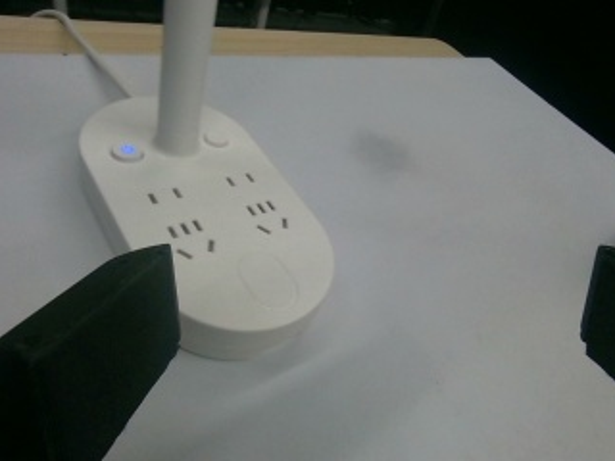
**Question:** Is the stem located at (x=187, y=66) nearer to the point the photo was taken from than pixel (x=533, y=315)? (yes/no)
**Answer:** yes

**Question:** Estimate the distance between the camera and the blue-lit button located at (x=129, y=150). (in mm)
**Answer:** Looks like 233 millimetres.

**Question:** Looking at this photo, what's the depth of pixel (x=277, y=277), in mm?
**Answer:** Approximately 209 millimetres.

**Question:** What distance is pixel (x=270, y=118) from the camera at, in mm?
**Answer:** 352 millimetres or so.

**Question:** Which one's further back, pixel (x=506, y=408) or pixel (x=558, y=304)?
**Answer:** Pixel (x=558, y=304) is more distant.

